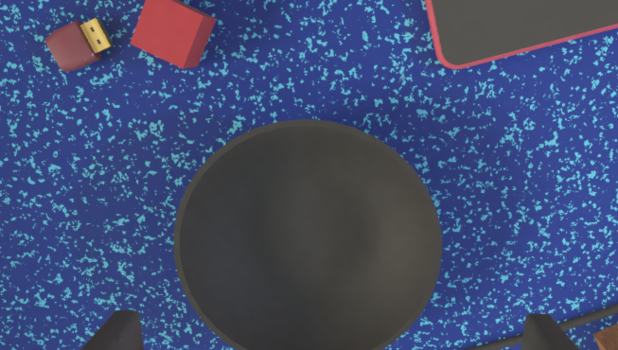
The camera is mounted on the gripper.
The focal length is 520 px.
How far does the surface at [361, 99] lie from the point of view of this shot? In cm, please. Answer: 26.2 centimetres or so.
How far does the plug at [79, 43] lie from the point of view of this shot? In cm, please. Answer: 25.5 centimetres or so.
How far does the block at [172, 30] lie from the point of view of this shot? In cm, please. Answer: 23.5 centimetres or so.
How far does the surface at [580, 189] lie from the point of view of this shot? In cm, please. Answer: 26.7 centimetres or so.
